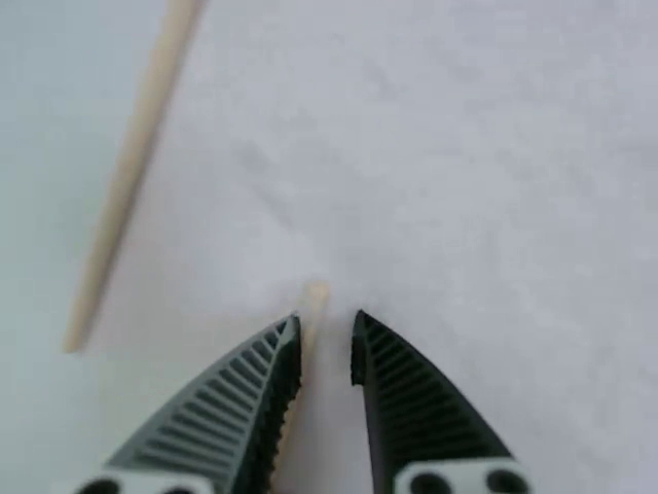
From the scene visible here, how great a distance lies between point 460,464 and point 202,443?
0.047m

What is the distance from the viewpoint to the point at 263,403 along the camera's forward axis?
9.8 cm

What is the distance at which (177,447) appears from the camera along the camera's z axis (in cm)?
8.8

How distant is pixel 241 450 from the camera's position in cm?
8.7

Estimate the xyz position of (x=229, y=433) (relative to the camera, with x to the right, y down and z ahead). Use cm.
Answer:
(-1.7, 3.7, 9.0)

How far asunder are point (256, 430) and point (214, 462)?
1.1 centimetres

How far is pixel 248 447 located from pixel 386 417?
0.091 ft

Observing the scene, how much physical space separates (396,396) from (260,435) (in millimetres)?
29

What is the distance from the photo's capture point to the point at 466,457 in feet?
0.277

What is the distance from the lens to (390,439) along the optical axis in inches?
3.54

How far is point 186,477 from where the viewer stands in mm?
80

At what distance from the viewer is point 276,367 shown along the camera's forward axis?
0.109 meters

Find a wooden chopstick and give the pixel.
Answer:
(314,298)

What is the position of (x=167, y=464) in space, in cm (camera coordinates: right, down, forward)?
(-2.7, 4.0, 8.4)

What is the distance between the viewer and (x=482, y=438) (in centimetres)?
8.8
